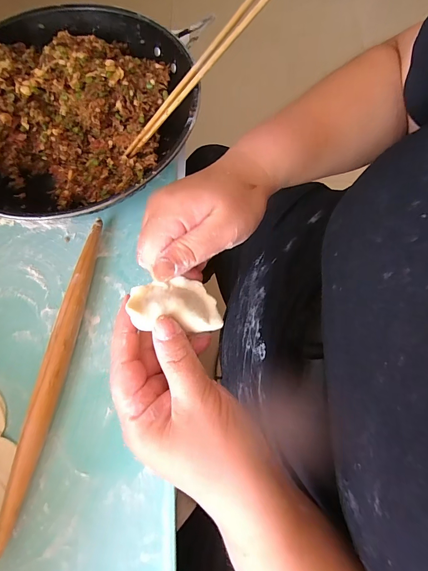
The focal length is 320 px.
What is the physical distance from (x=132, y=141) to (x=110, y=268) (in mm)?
167

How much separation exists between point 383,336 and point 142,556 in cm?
30.3

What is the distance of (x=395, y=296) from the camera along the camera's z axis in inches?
6.72

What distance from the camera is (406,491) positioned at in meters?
0.154

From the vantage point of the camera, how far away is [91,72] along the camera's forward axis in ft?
1.203

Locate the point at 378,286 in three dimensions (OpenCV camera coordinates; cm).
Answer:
(8.6, -0.2, 17.7)

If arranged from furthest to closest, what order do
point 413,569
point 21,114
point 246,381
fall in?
point 21,114, point 246,381, point 413,569

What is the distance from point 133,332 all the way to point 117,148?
30.5cm

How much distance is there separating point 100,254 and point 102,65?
234 millimetres

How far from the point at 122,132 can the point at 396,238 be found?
1.162ft

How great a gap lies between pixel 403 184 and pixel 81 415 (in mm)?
348

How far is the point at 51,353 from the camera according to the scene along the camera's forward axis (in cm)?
32.8

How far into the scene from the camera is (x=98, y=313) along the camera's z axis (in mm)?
372

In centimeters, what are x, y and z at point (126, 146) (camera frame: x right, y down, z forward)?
(-11.5, -18.4, 40.0)

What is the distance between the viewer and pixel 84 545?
1.039 ft

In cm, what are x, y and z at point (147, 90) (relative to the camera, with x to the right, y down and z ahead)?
(-9.0, -26.1, 39.9)

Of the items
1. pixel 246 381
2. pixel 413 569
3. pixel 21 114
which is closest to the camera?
pixel 413 569

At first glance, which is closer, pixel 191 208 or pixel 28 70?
pixel 191 208

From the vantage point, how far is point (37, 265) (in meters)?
0.383

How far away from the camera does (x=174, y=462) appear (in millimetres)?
175

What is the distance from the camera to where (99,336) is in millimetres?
367

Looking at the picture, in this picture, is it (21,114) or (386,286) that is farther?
(21,114)

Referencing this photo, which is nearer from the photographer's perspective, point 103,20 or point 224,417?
point 224,417
